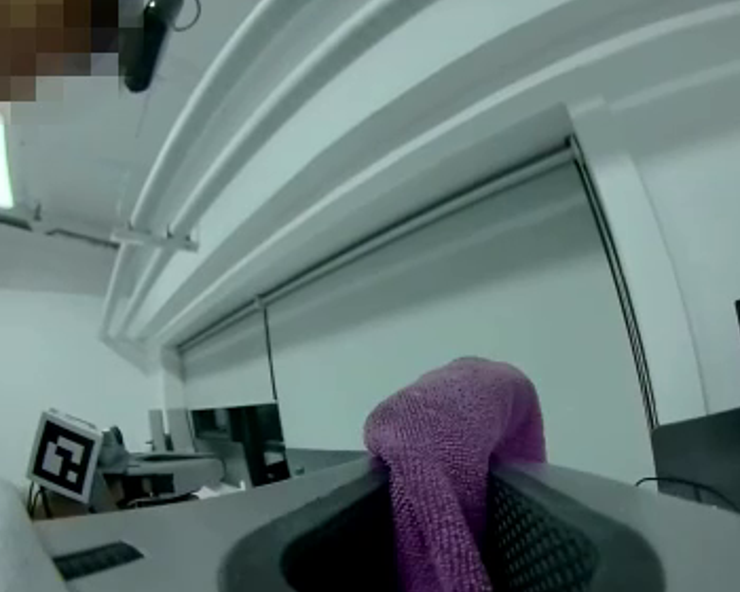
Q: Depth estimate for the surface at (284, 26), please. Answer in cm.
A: 62.6 cm.
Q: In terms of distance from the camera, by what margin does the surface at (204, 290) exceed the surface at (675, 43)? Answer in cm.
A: 170.1 cm.
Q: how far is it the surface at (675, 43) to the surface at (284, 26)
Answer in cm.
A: 96.4 cm.
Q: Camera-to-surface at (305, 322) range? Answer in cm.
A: 163.5 cm.
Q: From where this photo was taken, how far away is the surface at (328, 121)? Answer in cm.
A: 110.5 cm.
